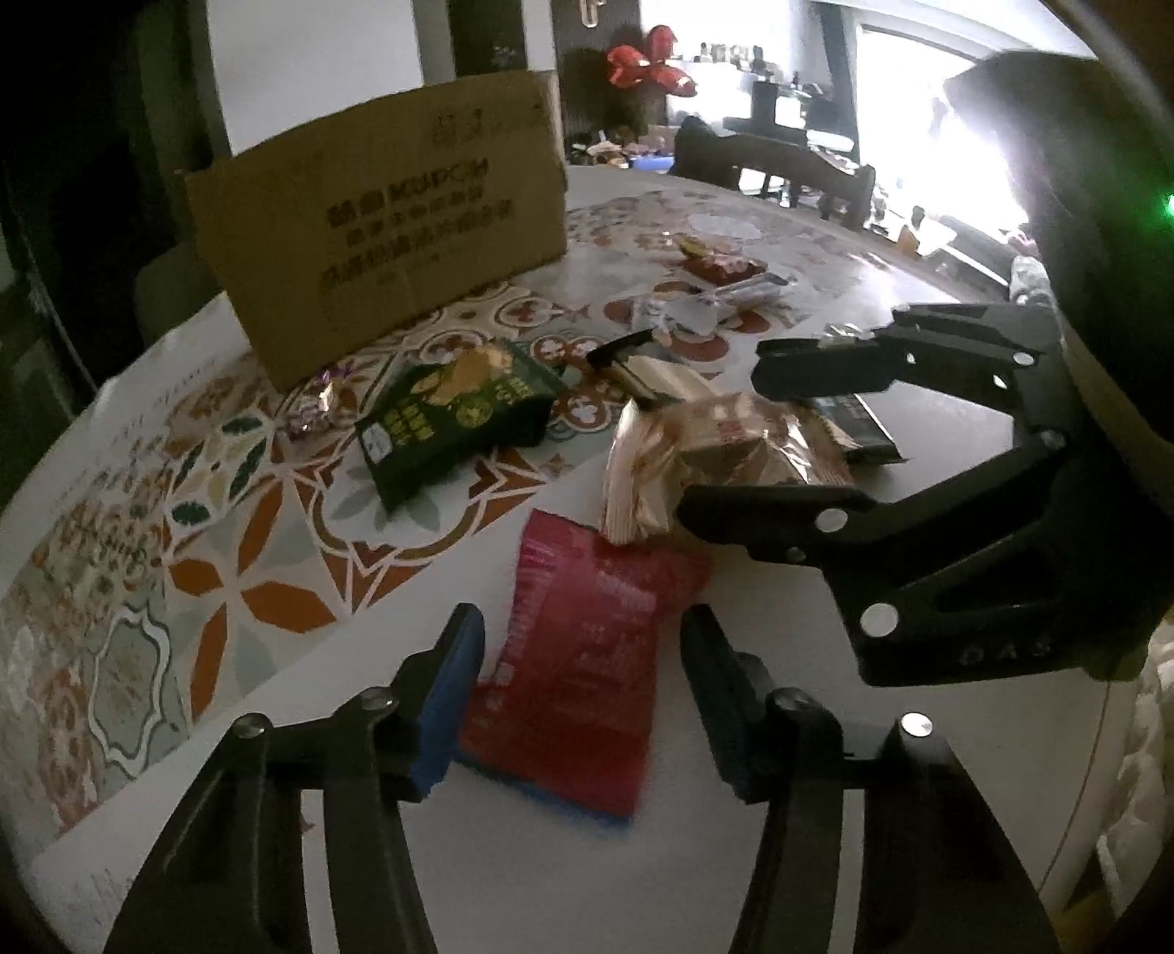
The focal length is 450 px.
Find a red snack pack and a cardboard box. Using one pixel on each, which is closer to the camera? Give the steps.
Red snack pack: pixel (587, 660), depth ~ 10.5 cm
Cardboard box: pixel (382, 243), depth ~ 21.0 cm
Depths: 10.5 < 21.0
Closer to the camera: red snack pack
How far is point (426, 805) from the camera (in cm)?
9.9
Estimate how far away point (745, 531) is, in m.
0.106
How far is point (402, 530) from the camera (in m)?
0.159
